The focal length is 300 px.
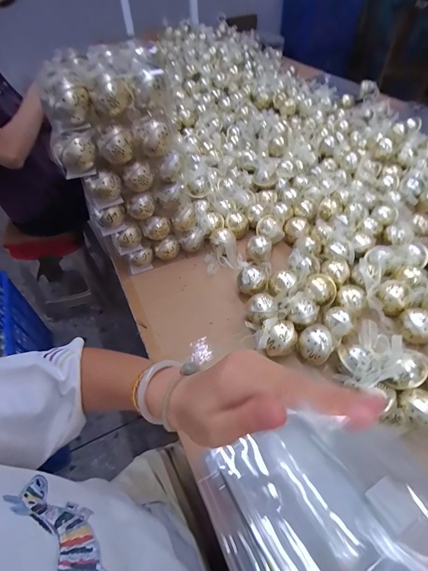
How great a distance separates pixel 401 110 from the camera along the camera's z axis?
1.000 meters

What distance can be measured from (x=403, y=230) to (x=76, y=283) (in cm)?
141.3

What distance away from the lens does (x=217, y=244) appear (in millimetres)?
621

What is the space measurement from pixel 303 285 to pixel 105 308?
1.273 metres

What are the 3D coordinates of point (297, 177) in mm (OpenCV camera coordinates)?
(204, -264, 741)

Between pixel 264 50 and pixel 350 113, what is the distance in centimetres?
67.9

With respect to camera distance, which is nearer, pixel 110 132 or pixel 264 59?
pixel 110 132

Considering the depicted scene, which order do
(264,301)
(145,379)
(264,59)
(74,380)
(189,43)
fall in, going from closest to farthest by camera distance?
(145,379), (74,380), (264,301), (189,43), (264,59)

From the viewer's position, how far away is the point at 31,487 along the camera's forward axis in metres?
0.250

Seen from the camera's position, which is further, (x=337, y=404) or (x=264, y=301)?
(x=264, y=301)

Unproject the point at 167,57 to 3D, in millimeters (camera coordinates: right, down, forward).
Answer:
(-177, -864, 1146)

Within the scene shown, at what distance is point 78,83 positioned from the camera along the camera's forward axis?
0.404 meters

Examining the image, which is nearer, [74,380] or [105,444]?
[74,380]

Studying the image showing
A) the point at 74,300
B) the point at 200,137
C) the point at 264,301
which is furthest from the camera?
the point at 74,300

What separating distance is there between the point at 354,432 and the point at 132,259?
18.68 inches

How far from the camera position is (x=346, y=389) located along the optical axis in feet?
1.361

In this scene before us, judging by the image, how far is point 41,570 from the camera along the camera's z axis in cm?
20.4

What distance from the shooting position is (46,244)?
125.7 centimetres

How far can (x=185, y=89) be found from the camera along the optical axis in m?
1.025

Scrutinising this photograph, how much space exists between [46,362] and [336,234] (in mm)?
541

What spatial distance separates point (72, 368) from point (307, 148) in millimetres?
801

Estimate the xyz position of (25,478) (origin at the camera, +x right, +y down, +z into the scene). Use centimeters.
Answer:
(-15.5, 15.9, 24.9)

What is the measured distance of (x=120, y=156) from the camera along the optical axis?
0.440 metres
